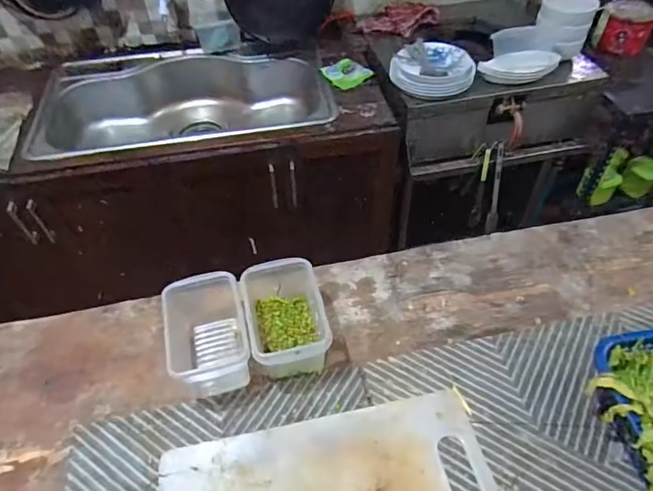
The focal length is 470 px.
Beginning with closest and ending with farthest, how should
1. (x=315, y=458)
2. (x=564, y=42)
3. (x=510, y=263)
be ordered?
1. (x=315, y=458)
2. (x=510, y=263)
3. (x=564, y=42)

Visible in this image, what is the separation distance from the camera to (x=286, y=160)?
129.1 centimetres

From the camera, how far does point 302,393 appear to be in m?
0.649

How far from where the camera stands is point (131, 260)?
4.442ft

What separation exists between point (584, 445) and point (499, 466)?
115 mm

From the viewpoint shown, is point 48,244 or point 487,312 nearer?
point 487,312

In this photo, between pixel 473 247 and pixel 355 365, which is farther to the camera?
pixel 473 247

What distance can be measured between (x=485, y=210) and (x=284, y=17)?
881 millimetres

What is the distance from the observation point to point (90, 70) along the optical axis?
59.89 inches

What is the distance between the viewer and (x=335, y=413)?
0.618 meters

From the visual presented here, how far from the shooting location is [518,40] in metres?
1.267

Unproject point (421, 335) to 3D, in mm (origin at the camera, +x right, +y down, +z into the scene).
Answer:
(145, 138, 718)

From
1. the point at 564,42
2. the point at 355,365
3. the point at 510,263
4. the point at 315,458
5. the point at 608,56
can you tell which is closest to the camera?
the point at 315,458

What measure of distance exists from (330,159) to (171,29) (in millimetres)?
754

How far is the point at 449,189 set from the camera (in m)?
1.418

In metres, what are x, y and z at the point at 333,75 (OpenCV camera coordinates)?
(0.020, -0.511, 1.414)

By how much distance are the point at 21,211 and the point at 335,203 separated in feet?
2.781

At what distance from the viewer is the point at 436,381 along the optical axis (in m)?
0.653

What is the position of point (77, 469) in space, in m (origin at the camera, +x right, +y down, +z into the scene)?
(-0.319, 0.287, 0.594)

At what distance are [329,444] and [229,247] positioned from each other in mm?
879

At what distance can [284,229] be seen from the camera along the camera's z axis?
137.1 centimetres

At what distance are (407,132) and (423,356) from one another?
849mm

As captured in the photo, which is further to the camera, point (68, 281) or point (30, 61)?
point (30, 61)
